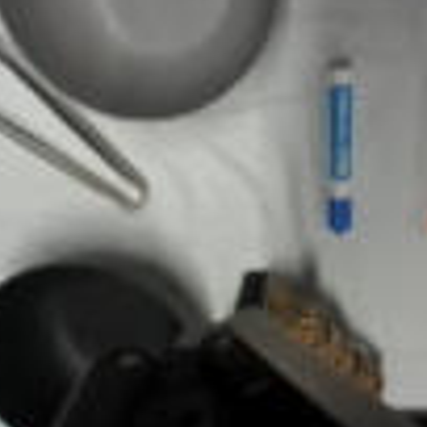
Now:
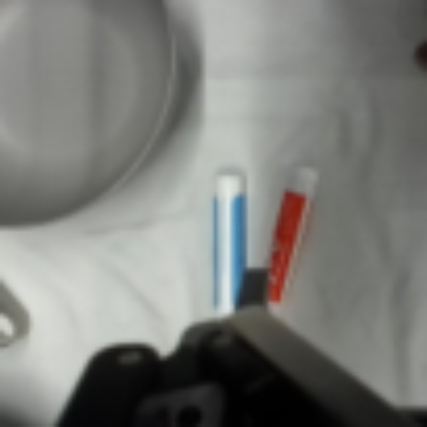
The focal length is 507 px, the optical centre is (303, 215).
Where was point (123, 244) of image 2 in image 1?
[224, 127]
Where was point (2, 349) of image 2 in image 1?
[132, 211]
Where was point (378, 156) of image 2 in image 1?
out of view
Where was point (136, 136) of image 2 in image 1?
[233, 32]
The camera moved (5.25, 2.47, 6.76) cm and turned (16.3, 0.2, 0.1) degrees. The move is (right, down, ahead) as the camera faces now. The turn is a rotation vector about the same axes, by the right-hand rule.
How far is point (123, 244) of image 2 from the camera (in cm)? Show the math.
Match in image 1: (224, 127)
Lens distortion: small
Corrected for the turn = (224, 127) rotated by (-16.3, -0.2, -0.1) degrees = (223, 272)
Shift in x = 223 - 123 = 100 px
Pixels from centre = 223 - 303 = -80 px
Depth = (focal length · move right - pixels from centre · move ahead) / shift = (507 · 5.25 - (-80) · 6.76) / 100 = (2661.75 - (-540.8)) / 100 = 3202.55 / 100 = 32.0 cm
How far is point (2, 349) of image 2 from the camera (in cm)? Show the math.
Match in image 1: (132, 211)
Lens distortion: small
Corrected for the turn = (132, 211) rotated by (-16.3, -0.2, -0.1) degrees = (123, 359)
Shift in x = 123 - 2 = 121 px
Pixels from centre = 123 - 303 = -180 px
Depth = (focal length · move right - pixels from centre · move ahead) / shift = (507 · 5.25 - (-180) · 6.76) / 121 = (2661.75 - (-1216.8)) / 121 = 3878.55 / 121 = 32.1 cm
